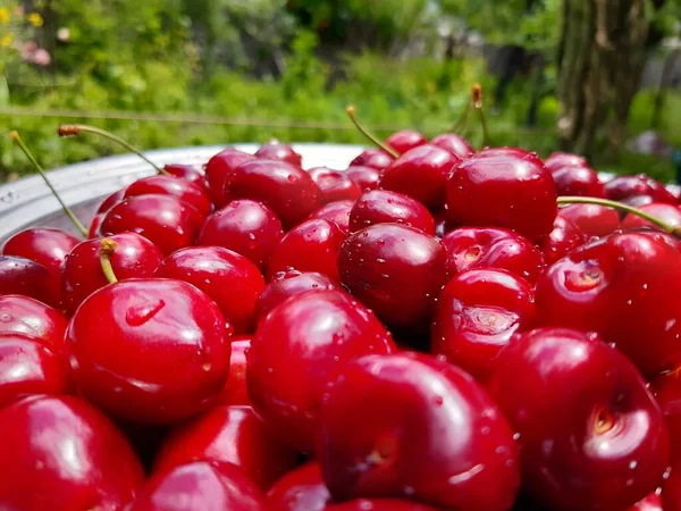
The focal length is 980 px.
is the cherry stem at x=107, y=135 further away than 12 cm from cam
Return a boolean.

true

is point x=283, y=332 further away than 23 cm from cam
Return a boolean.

false

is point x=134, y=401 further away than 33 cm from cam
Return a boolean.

false

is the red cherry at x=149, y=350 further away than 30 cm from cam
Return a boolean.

false

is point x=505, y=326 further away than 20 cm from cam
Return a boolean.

false

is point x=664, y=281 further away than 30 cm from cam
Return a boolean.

false

